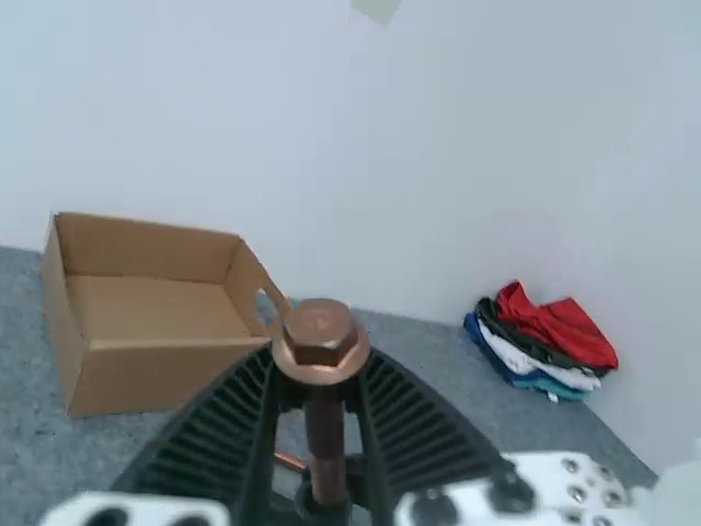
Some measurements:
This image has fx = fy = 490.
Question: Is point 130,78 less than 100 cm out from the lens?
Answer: Yes.

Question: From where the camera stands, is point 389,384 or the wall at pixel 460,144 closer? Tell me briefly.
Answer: Closer: point 389,384

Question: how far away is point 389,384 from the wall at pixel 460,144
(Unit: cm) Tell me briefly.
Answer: Around 55.5 cm.

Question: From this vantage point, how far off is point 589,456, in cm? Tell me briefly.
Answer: I'd estimate 62.1 cm.

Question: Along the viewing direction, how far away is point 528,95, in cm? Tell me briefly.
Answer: 62.0 cm or so.

